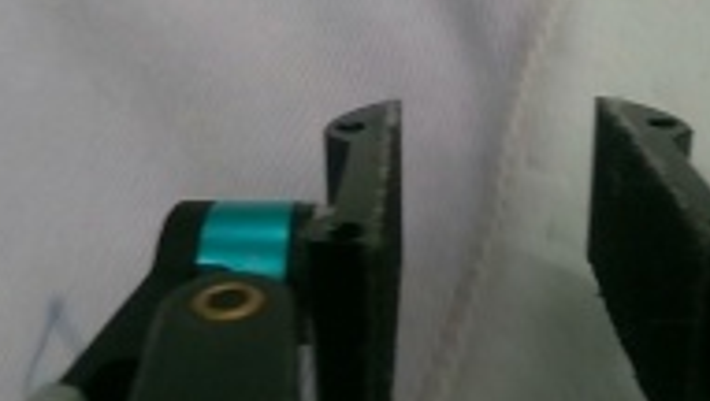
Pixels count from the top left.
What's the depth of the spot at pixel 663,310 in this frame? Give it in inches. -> 3 in
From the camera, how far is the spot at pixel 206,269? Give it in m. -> 0.08 m
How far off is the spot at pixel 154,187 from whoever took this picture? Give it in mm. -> 128 mm
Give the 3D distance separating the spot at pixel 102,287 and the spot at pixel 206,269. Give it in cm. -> 5 cm
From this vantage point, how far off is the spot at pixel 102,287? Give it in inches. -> 5 in
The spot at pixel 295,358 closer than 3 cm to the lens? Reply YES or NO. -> NO
